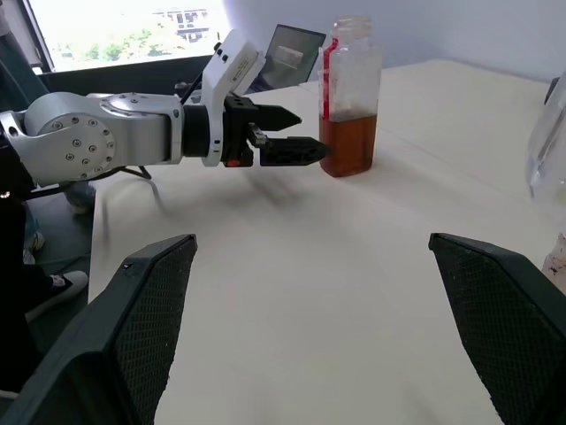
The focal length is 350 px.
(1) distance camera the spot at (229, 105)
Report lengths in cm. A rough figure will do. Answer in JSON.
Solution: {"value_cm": 32}
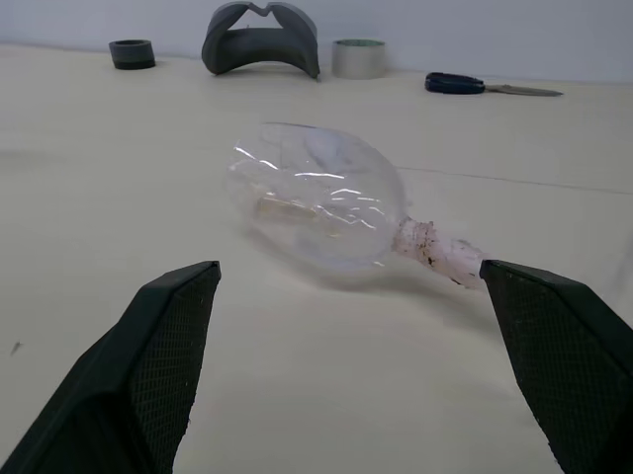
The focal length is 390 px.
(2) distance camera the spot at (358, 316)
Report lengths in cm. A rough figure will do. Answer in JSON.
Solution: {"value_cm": 18}
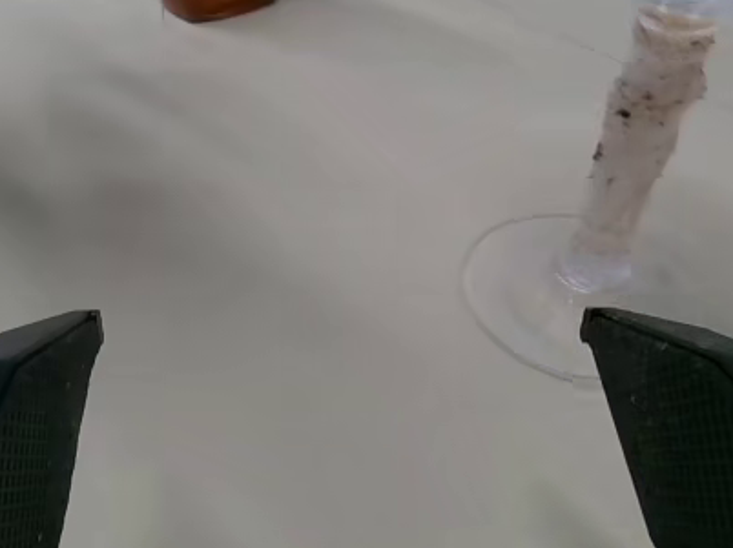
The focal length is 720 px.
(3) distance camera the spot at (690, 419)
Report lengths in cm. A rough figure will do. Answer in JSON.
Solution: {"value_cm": 8}
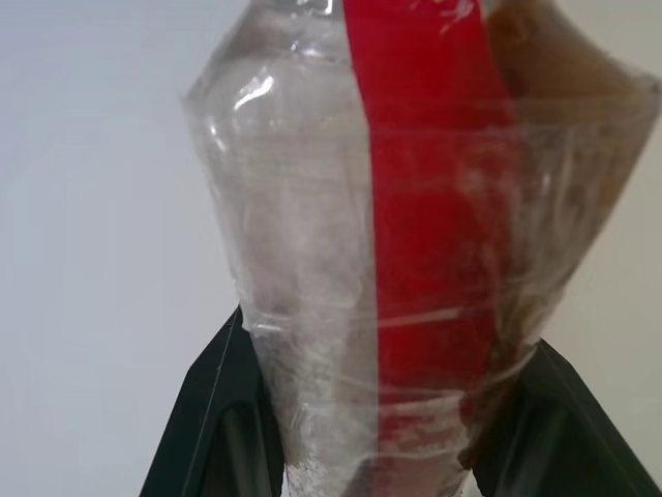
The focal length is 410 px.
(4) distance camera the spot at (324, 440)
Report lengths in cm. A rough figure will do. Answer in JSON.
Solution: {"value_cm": 7}
